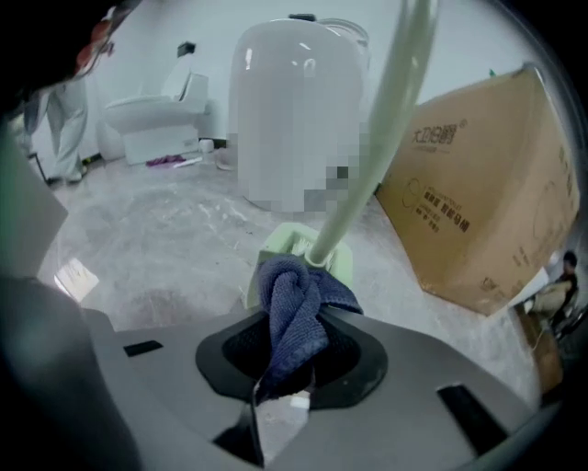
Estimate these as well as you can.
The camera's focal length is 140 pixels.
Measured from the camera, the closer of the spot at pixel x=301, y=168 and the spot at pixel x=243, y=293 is the spot at pixel x=243, y=293.
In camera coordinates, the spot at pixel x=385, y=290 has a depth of 0.265 m.
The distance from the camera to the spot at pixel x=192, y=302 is 0.163 m.
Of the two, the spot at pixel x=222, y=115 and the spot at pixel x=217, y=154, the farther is the spot at pixel x=222, y=115.
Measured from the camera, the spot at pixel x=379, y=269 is 0.315 m away.
